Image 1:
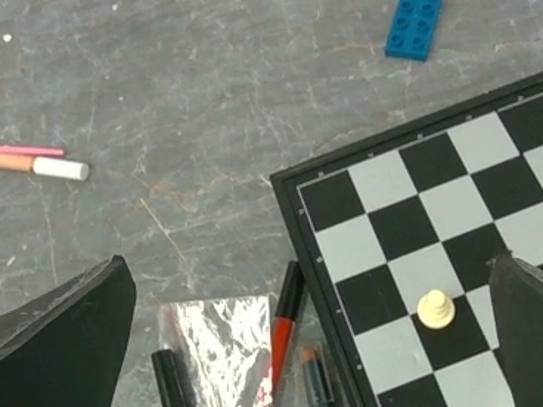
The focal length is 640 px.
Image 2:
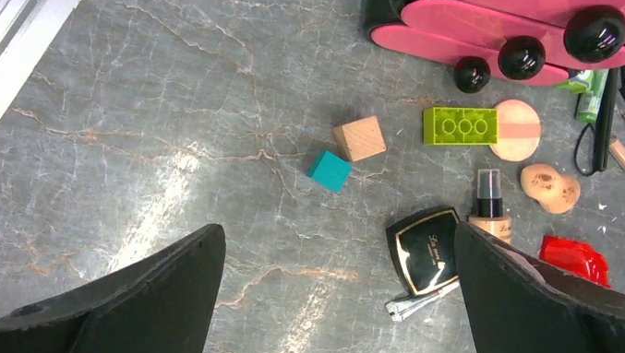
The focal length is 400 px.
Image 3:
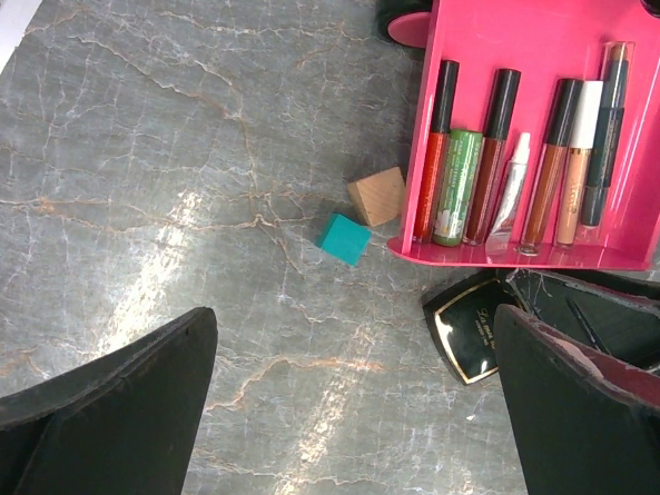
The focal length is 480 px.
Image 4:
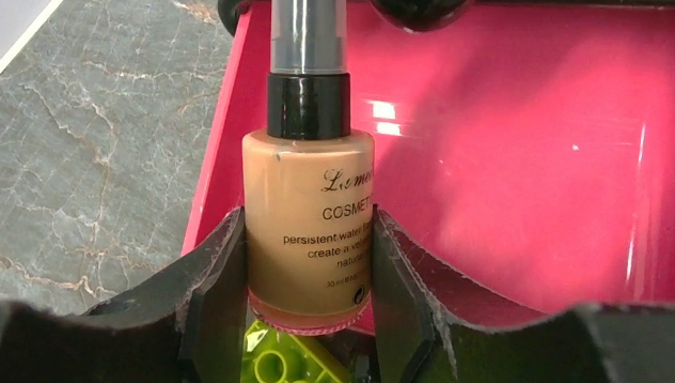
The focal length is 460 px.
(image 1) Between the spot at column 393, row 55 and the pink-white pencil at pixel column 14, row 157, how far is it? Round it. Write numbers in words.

Thirty centimetres.

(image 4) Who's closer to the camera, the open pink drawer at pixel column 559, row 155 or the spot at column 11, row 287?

The open pink drawer at pixel column 559, row 155.

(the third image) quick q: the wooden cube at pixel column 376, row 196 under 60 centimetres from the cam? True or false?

True.

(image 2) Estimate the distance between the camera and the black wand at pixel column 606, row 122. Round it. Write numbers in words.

Thirty-eight centimetres.

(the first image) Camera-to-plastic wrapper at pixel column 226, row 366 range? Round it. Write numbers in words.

Thirty-nine centimetres.

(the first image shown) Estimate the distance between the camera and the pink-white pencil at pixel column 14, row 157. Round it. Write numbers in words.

Fifty centimetres.

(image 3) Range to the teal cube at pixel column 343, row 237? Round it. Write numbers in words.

Thirty centimetres.

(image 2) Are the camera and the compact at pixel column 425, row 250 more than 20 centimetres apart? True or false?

True.

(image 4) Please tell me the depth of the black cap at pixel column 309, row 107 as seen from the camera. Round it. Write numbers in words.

Twelve centimetres.

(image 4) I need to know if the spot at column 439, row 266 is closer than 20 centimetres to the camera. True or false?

True.

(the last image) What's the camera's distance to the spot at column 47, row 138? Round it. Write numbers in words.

Twenty-seven centimetres.

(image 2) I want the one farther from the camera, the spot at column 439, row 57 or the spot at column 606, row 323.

The spot at column 439, row 57.

